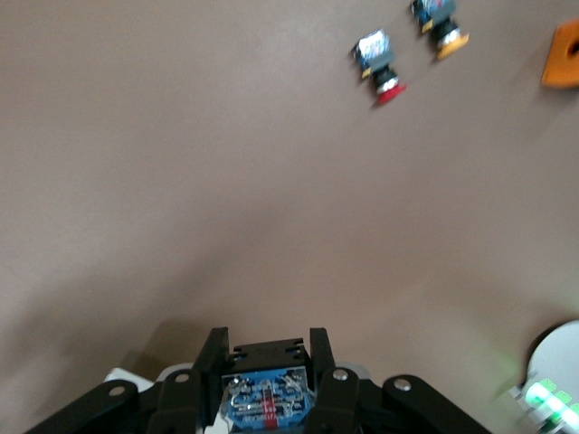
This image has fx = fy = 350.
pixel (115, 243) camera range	0.453 m
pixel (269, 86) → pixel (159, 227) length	0.228 m
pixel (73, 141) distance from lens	0.419 m
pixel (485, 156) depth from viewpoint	0.485 m
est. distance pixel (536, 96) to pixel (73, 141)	0.604 m
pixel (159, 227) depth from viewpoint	0.455 m
